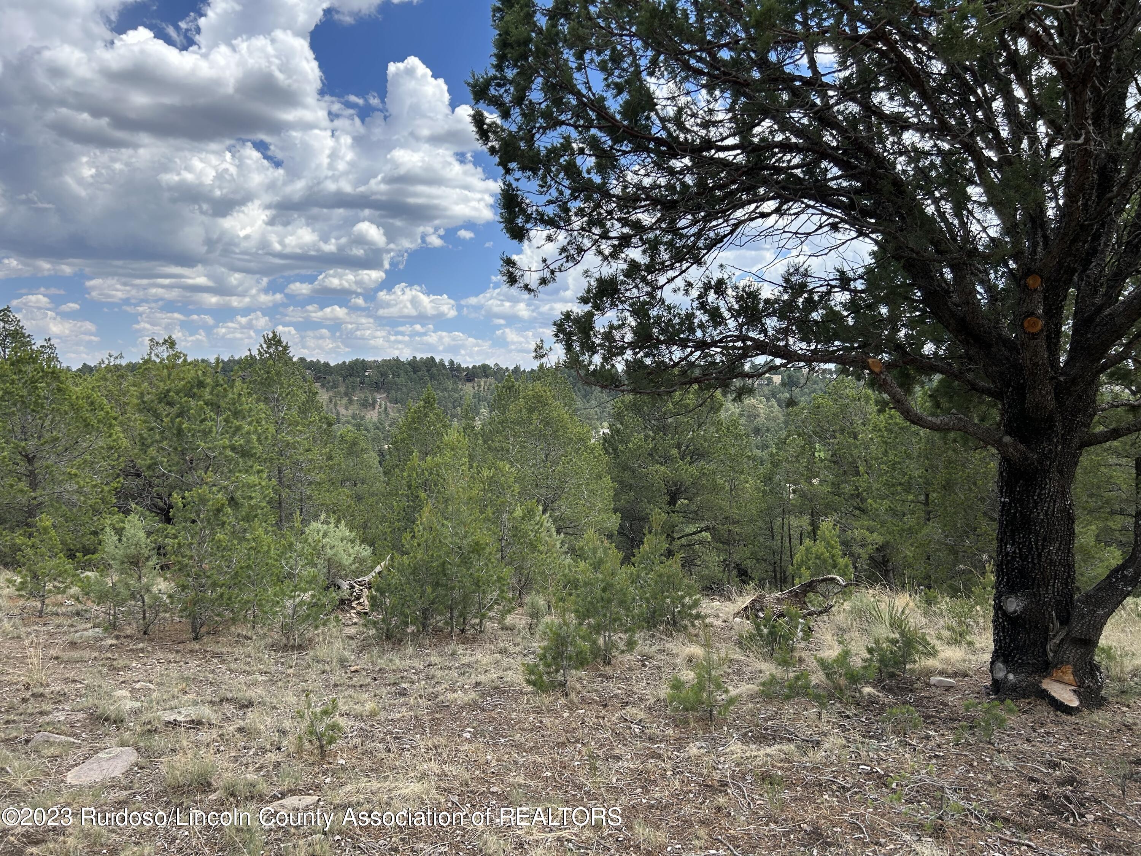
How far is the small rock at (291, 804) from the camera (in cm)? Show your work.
Opposite edges: (269, 806), (317, 801)
Actual size ≈ 29.5 cm
Size in pixels = √((317 - 269)² + (806 - 801)²) = 48 px
Focal length ≈ 590 px
Distance = focal length × actual size / size in pixels = 590 × 29.5 / 48 = 362.6 cm
